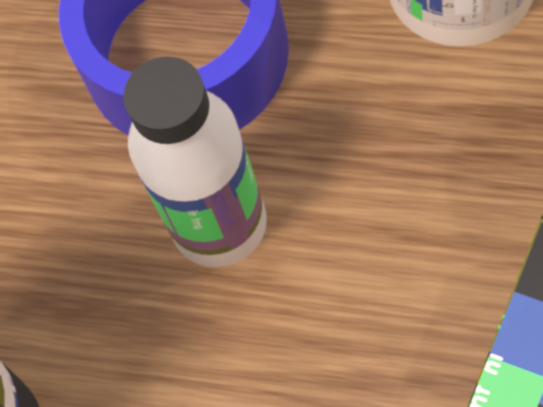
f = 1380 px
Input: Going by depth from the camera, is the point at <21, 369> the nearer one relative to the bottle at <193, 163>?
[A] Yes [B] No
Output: [B] No
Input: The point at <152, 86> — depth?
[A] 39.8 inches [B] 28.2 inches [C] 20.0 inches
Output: [C] 20.0 inches
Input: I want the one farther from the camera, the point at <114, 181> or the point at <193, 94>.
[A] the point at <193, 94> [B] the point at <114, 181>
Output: [B] the point at <114, 181>
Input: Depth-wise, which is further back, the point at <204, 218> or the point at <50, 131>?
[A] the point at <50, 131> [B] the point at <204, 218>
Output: [A] the point at <50, 131>
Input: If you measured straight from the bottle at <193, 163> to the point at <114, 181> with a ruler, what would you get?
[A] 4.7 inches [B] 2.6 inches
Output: [A] 4.7 inches
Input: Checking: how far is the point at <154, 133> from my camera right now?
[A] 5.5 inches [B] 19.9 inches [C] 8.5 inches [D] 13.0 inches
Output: [B] 19.9 inches
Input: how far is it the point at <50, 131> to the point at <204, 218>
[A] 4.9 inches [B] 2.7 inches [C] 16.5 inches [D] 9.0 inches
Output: [A] 4.9 inches
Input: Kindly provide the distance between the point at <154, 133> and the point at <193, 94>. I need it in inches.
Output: 0.8 inches
